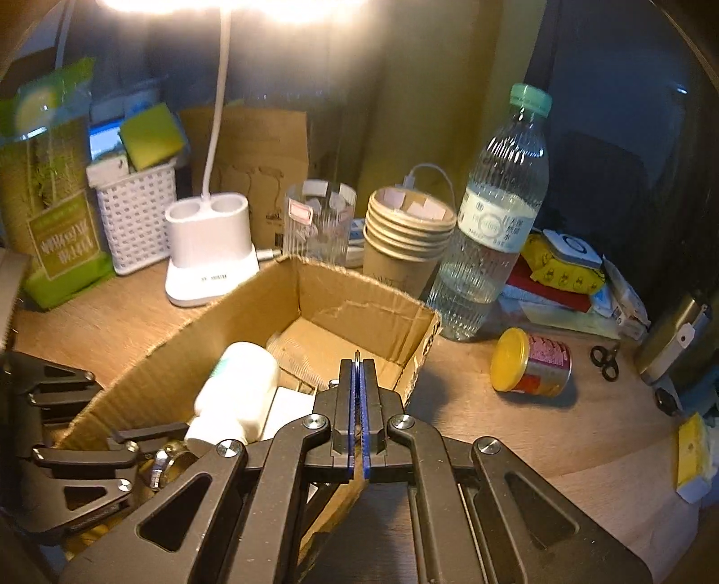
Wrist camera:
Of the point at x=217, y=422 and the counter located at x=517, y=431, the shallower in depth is the point at x=217, y=422.
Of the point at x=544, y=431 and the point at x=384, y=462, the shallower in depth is the point at x=384, y=462.
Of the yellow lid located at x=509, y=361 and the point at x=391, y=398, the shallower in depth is the point at x=391, y=398.
